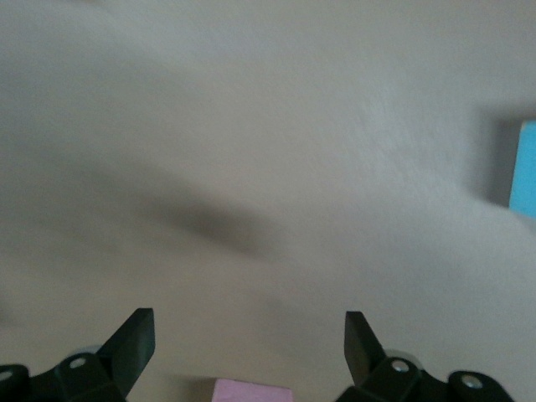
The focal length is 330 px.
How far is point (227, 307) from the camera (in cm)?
24.7
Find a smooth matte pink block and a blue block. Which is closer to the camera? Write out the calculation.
Smooth matte pink block: at (228, 389), depth ≈ 26.1 cm
Blue block: at (523, 184), depth ≈ 22.7 cm
Depths: 22.7 < 26.1
Closer: blue block
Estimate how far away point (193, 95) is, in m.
0.204
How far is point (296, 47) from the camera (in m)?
0.199
